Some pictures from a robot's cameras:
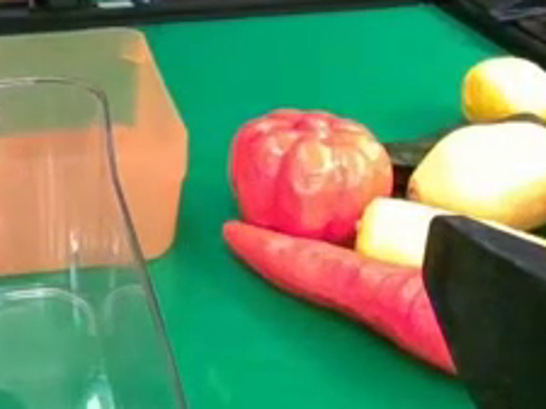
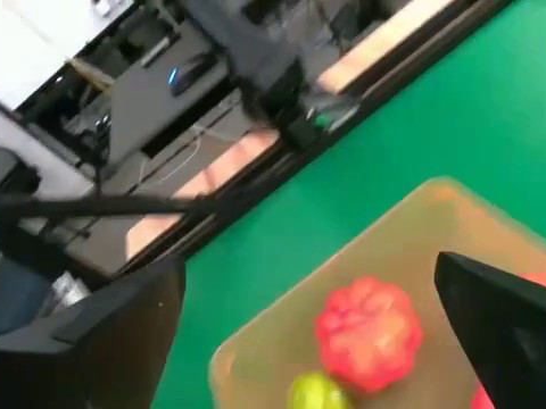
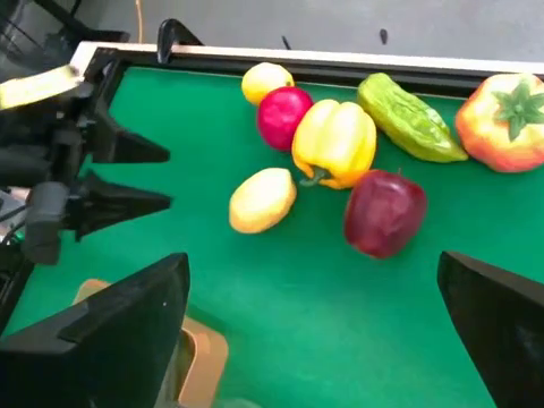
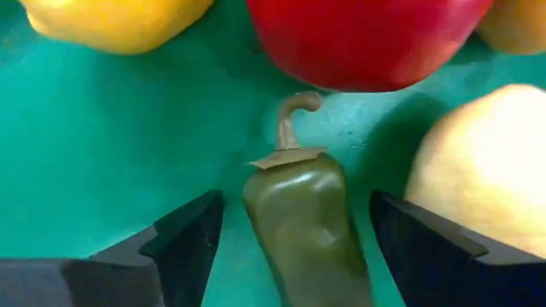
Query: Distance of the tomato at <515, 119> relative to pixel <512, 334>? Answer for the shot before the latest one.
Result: 0.260 m
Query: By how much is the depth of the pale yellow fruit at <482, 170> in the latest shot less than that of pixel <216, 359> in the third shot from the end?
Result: 0.243 m
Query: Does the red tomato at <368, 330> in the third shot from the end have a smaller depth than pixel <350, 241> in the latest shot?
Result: No
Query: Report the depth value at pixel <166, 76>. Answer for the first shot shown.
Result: 0.629 m
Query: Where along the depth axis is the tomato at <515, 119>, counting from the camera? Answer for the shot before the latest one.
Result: 0.276 m
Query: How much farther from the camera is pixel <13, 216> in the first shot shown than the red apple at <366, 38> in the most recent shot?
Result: 0.302 m
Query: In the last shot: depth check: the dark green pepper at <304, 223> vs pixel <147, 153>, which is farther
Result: Pixel <147, 153>
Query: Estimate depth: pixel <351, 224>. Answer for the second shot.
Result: 0.417 m
